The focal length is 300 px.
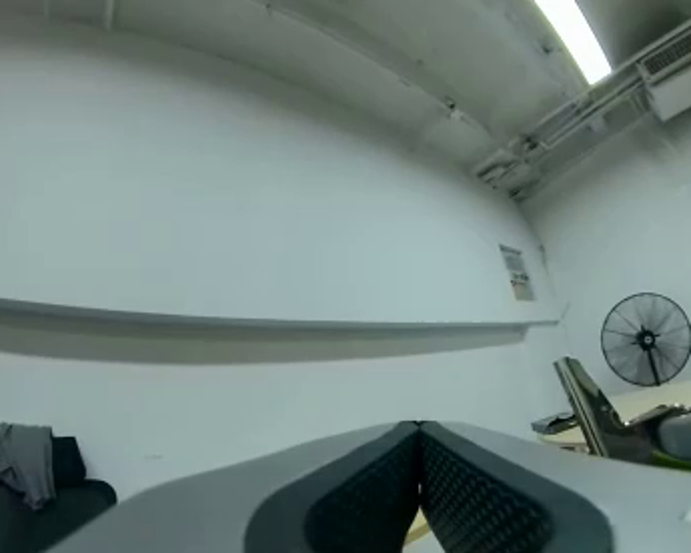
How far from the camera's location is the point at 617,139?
223.4 centimetres

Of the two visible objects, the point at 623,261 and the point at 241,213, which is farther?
the point at 623,261

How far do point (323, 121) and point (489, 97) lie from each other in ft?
5.020

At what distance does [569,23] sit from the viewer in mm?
1214

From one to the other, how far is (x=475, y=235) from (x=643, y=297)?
1612mm

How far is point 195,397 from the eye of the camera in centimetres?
113.9

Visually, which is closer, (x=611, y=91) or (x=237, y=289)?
(x=237, y=289)

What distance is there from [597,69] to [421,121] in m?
1.483

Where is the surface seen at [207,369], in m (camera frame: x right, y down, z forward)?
(-0.570, 0.369, 1.205)

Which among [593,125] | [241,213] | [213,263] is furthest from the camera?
[593,125]

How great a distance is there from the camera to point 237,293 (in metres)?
1.239

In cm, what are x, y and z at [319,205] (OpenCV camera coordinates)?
(-14.8, -38.7, 166.1)

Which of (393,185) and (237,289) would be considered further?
(393,185)

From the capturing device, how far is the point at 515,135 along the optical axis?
2571 mm

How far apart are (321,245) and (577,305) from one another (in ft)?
8.968

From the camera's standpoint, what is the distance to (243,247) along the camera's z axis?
1341 millimetres

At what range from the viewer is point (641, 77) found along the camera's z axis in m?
1.564

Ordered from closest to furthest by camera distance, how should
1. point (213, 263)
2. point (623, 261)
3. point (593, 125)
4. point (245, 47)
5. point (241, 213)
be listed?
point (213, 263) → point (241, 213) → point (245, 47) → point (623, 261) → point (593, 125)

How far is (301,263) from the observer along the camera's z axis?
1.447m

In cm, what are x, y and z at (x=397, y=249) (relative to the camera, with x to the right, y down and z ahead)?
(31.2, -16.7, 182.0)

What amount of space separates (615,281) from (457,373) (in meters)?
2.008

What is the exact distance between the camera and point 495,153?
103.02 inches

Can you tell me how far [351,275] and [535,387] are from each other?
2.007m
